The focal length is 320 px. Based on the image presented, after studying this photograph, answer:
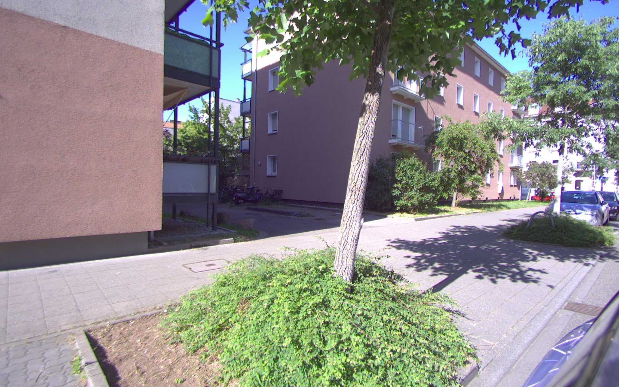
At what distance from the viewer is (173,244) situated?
6573mm

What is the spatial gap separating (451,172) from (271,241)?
14766 mm

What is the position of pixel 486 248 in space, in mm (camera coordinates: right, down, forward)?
(4456, 1377, 7853)

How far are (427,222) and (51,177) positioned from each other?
1167cm

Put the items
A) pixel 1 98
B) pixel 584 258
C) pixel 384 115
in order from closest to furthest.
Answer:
pixel 384 115 → pixel 1 98 → pixel 584 258

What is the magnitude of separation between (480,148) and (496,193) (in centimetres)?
1534

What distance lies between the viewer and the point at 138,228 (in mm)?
5913

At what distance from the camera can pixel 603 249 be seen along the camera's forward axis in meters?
8.10

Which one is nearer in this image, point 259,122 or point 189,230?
point 189,230

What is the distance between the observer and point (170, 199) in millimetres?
7426

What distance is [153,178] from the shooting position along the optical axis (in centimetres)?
607

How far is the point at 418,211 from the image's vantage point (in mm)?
15597

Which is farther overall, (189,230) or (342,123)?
(342,123)

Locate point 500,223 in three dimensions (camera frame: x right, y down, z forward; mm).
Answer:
(7763, 1296, 12737)

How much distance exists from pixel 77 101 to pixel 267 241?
15.0ft

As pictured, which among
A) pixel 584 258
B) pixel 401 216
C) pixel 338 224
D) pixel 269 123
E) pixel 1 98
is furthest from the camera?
pixel 269 123

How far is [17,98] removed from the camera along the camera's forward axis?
4756 mm

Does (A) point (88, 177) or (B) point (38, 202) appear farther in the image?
(A) point (88, 177)

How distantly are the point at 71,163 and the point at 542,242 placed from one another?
36.5 ft

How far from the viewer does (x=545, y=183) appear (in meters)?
30.4

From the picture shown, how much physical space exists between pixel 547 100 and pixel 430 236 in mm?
5659

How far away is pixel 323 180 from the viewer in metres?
17.9

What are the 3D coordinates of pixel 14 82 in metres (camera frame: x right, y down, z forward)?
(-4.30, -1.53, 4.73)
